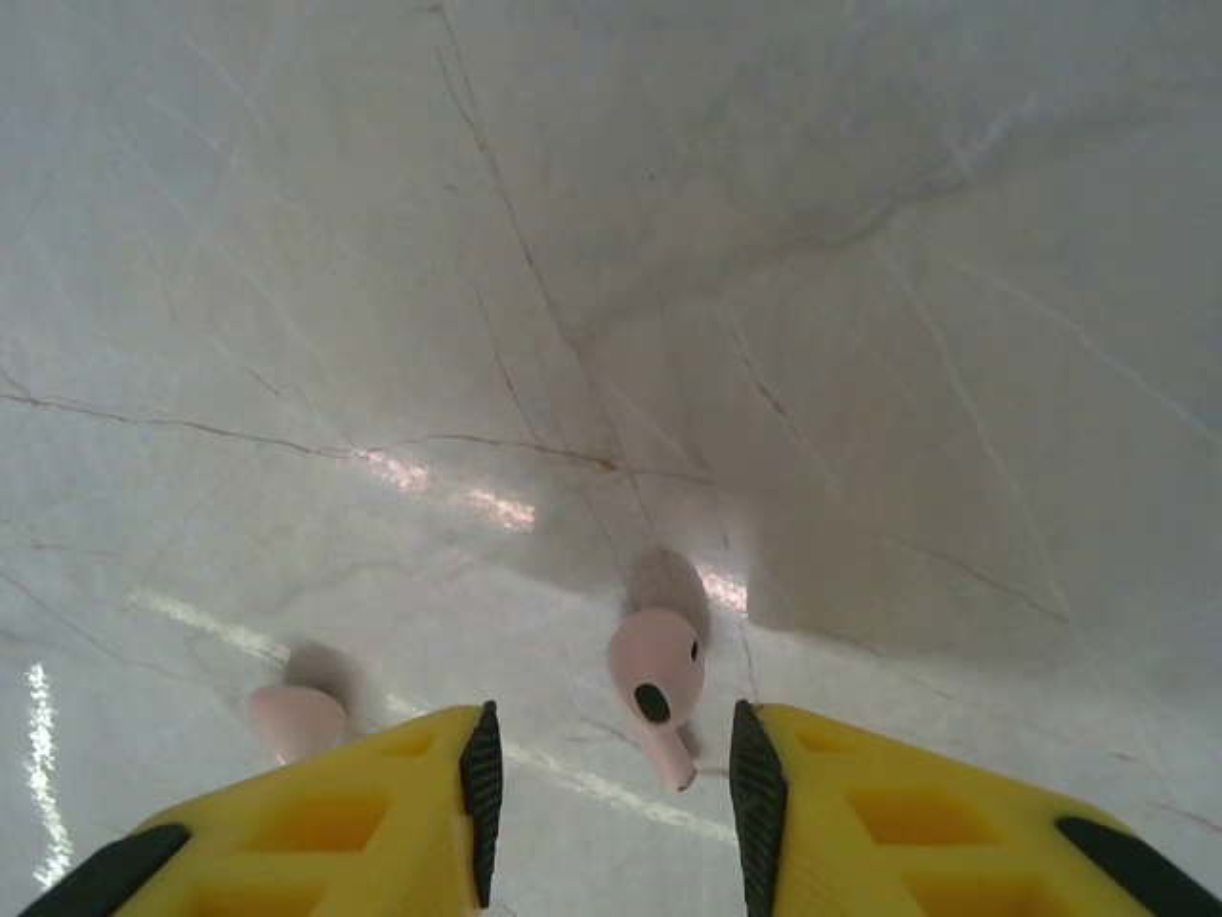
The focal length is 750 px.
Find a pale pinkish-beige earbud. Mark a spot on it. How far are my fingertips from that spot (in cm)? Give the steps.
Where the fingertips would meet: pixel (614, 744), depth ≈ 9.3 cm
Pale pinkish-beige earbud: pixel (655, 654), depth ≈ 10.1 cm
Forward = object depth − fingertip depth = 10.1 − 9.3 = 0.8 cm
Right of the fingertips ≈ 0.6 cm
Down from the fingertips ≈ -0.9 cm
Straight-line distance = √(forward² + right² + down²) = √(0.8² + 0.6² + (-0.9)²) = 1.3 cm
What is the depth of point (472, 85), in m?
0.087
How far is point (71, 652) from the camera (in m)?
0.142
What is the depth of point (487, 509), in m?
0.109
